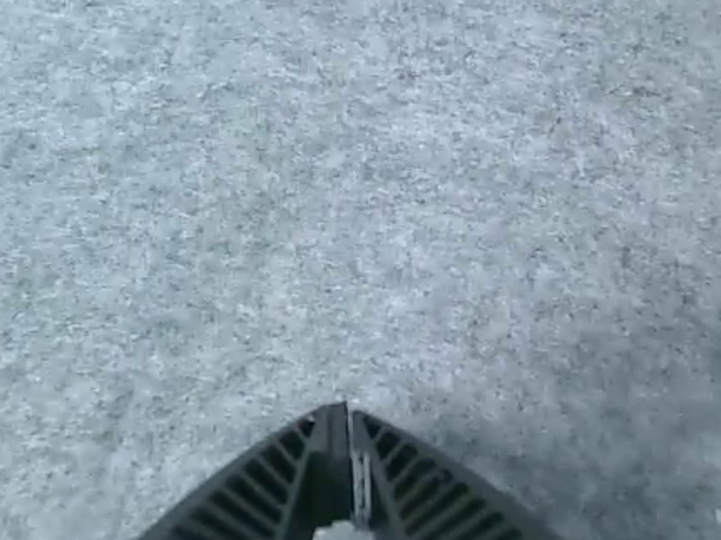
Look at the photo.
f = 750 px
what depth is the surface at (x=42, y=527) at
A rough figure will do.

166mm

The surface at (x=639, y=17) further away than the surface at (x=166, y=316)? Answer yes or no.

yes

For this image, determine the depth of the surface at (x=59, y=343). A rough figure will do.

188mm

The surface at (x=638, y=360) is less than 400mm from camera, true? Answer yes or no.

yes

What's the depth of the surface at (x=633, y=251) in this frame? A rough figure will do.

202mm

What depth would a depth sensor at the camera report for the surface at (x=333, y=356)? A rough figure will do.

186mm

